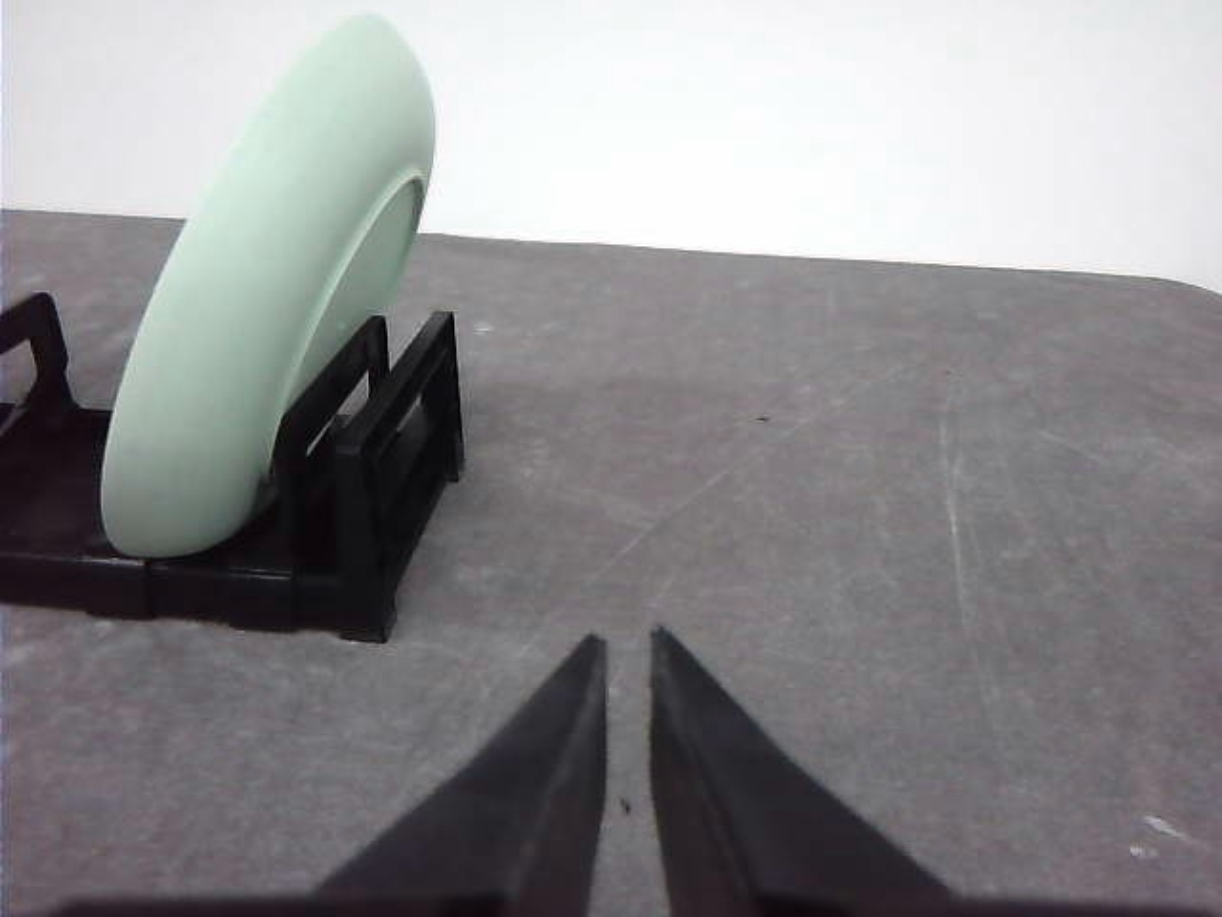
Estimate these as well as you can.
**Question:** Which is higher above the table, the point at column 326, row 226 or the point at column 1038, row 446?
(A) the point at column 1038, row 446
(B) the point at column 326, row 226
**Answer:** B

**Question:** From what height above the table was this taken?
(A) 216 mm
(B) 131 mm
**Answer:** A

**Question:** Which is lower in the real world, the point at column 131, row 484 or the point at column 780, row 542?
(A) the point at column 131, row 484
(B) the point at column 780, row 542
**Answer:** B

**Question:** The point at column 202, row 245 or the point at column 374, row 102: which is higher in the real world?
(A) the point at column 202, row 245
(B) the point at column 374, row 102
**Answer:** B

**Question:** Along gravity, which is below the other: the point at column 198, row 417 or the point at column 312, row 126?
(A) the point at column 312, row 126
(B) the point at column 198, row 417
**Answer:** B

